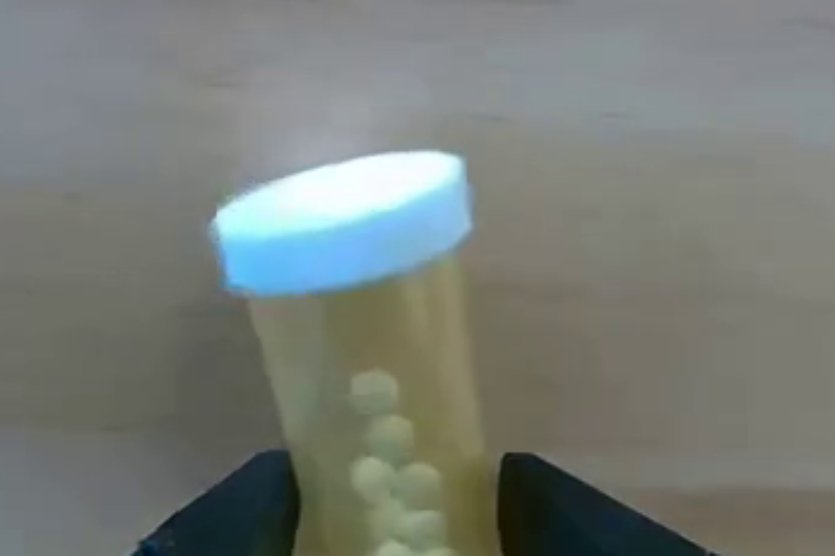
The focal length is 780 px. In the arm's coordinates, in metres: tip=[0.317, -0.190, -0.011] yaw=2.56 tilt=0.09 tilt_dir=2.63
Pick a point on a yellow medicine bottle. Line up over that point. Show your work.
Yellow medicine bottle: at (378, 456)
Spot straight below the gripper: (409, 489)
Offset right in the image ≈ -0.005 m
Offset up in the image ≈ 0.010 m
Image right, in the arm's axes = (cos(yaw), sin(yaw)) = (cos(2.56), sin(2.56)) = (-0.836, 0.549)
Image up, in the arm's axes = (-sin(yaw), cos(yaw)) = (-0.549, -0.836)
Move = offset right * image right + offset up * image up = -0.005 * (-0.836, 0.549) + 0.010 * (-0.549, -0.836) = (-0.001, -0.011) m
New position = tip + move = (0.317, -0.190) + (-0.001, -0.011) = (0.316, -0.201) m
Distance to move = sqrt((-0.001)^2 + (-0.011)^2) = 0.011 m
Lined up already (within 0.02 m)? 0.011 < 0.02, so yes
